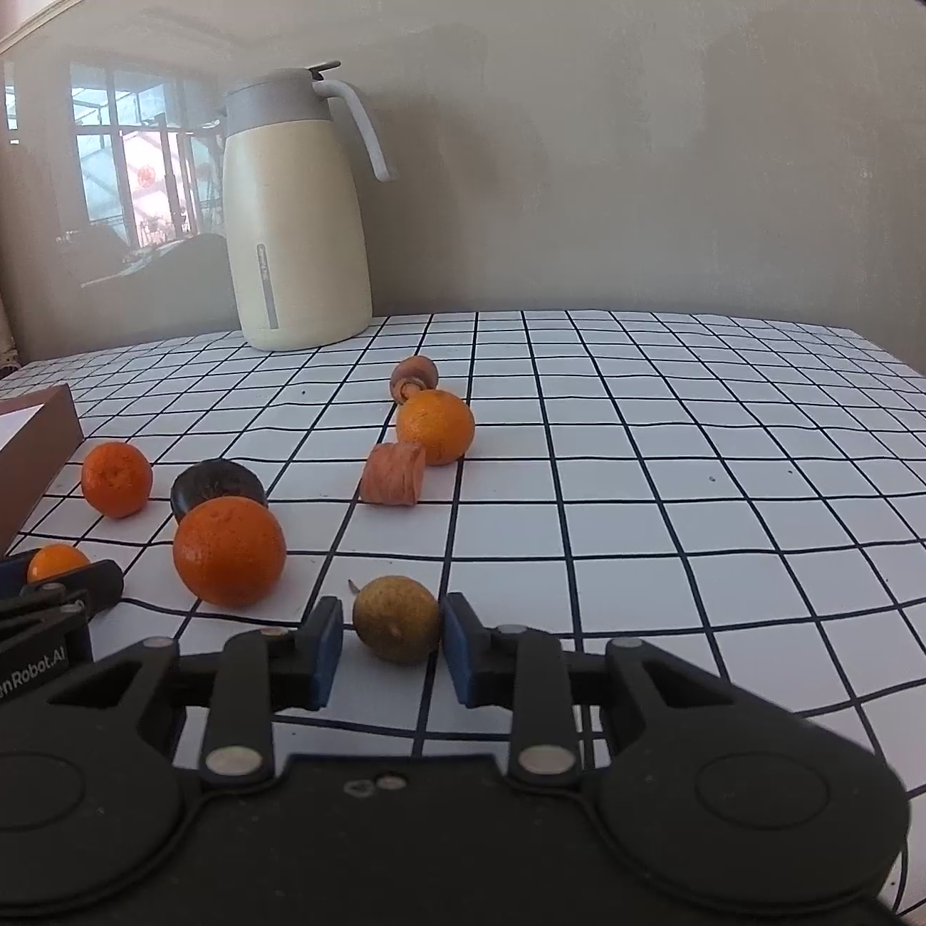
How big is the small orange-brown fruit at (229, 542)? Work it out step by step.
True size: about 4.0 cm
Edge pixels: (229, 496), (229, 606)
Size in pixels = 606 - 496 = 110 px
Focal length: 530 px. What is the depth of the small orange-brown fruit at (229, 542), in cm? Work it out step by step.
Distance from the camera = focal length * true size / size in pixels = 530 * 4.0 / 110 = 19.3 cm
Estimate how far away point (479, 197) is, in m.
0.499
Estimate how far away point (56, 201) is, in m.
0.566
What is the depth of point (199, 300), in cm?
61.5
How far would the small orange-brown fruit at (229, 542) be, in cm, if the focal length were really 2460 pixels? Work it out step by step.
Distance from the camera = focal length * true size / size in pixels = 2460 * 4.0 / 110 = 89.5 cm
